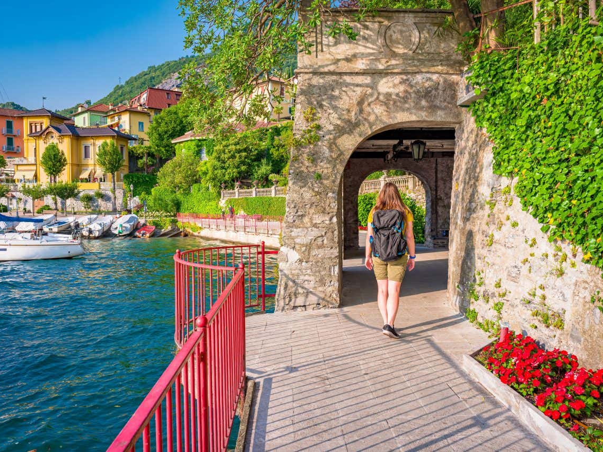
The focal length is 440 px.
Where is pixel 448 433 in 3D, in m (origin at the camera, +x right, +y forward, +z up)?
(1.12, 3.34, -1.58)

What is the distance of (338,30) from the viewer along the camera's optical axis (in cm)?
654

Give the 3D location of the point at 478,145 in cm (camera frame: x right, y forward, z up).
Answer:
(263, 656, 119)

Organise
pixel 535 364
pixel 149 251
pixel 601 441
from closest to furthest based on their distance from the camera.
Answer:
pixel 601 441 < pixel 535 364 < pixel 149 251

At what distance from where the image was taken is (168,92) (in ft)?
259

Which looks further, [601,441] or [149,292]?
[149,292]

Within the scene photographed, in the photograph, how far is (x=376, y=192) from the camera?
2791 centimetres

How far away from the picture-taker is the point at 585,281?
4118 mm

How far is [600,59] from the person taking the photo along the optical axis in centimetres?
400

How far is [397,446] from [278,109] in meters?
6.54

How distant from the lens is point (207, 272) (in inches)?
694

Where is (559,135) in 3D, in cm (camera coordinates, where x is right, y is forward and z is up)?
(255, 436, 89)

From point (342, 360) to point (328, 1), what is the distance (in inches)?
205

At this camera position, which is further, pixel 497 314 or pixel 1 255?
pixel 1 255

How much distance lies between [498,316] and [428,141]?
7.29 m

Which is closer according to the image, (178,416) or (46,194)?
(178,416)

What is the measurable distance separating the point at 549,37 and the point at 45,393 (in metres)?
8.66

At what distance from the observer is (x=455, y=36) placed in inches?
276

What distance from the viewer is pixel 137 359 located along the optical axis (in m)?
8.35

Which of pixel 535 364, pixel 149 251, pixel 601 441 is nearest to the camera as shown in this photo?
pixel 601 441

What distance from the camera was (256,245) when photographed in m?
7.67

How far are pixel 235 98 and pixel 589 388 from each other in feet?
24.2

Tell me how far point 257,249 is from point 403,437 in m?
5.31
